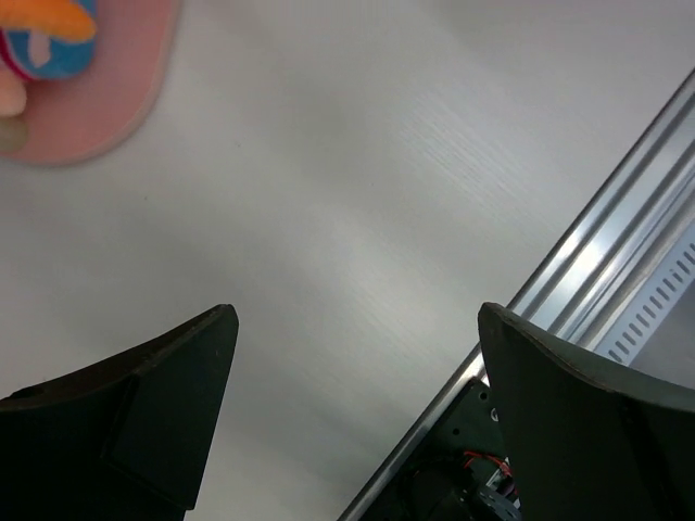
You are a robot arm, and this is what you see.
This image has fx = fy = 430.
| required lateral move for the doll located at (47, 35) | Left. |
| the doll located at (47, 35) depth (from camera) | 25cm. |
